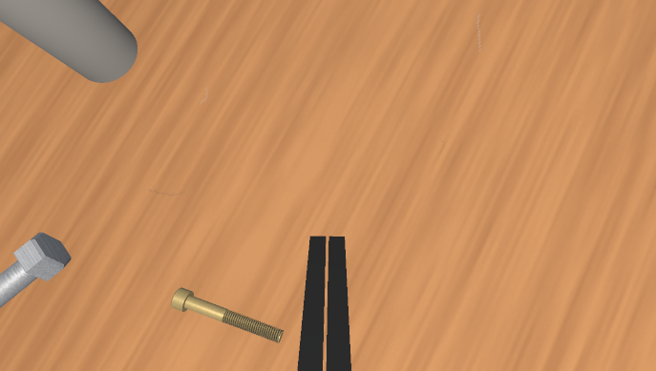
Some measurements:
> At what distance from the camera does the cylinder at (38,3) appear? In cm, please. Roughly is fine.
11 centimeters.
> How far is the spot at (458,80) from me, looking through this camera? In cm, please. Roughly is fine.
14 centimeters.
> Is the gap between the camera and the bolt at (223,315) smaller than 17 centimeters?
Yes.
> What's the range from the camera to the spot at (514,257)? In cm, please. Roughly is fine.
13 centimeters.
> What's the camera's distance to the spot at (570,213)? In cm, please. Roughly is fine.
13 centimeters.
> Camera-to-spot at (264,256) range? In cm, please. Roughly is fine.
13 centimeters.
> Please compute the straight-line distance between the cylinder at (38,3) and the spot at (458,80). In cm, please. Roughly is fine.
12 centimeters.
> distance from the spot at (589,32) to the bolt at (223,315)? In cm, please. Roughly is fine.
15 centimeters.
